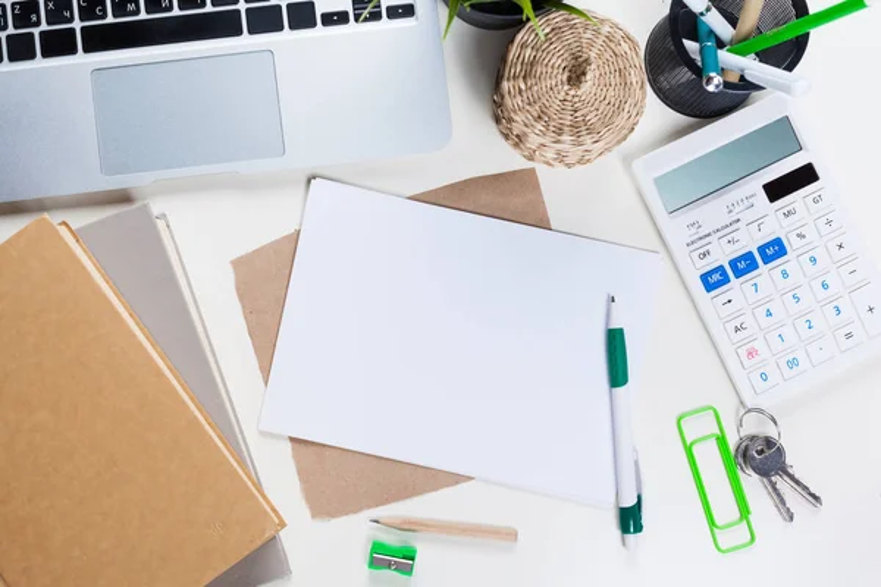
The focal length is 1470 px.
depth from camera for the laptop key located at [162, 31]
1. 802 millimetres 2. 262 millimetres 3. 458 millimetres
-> 1
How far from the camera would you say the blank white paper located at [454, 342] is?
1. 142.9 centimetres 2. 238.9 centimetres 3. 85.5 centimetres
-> 3
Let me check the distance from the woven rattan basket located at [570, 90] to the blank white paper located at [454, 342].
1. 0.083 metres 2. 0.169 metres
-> 2
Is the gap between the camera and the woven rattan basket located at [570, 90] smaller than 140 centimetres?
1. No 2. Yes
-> 2
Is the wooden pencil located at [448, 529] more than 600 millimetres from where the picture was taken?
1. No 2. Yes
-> 2
